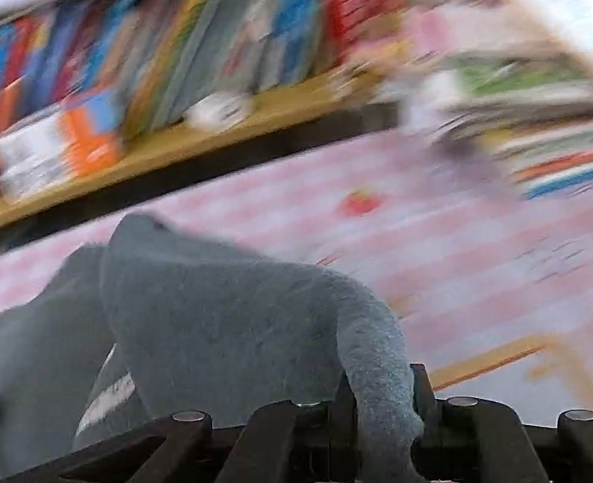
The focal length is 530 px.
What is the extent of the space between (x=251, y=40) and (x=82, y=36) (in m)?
0.20

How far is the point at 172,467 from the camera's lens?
7.3cm

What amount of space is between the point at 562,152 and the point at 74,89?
531 mm

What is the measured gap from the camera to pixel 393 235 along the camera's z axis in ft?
1.43

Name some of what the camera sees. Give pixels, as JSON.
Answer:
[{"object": "cloth", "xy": [224, 317]}]

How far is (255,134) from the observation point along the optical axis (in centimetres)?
59.3

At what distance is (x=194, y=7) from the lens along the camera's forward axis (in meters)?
0.56

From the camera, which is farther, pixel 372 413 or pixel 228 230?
pixel 228 230

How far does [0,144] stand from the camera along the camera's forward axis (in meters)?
0.55

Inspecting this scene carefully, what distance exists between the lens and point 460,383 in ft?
1.00

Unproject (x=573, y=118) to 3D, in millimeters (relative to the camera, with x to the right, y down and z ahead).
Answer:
(236, -108, 416)

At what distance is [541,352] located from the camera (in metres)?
0.30

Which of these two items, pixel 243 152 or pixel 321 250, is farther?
pixel 243 152

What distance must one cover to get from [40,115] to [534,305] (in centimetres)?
55.3

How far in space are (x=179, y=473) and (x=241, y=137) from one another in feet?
1.77

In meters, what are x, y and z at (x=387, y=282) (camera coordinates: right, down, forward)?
(0.067, 0.030, 0.393)

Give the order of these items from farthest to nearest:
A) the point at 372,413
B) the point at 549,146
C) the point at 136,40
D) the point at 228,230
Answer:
the point at 136,40 → the point at 228,230 → the point at 549,146 → the point at 372,413

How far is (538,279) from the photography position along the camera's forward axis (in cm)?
35.4
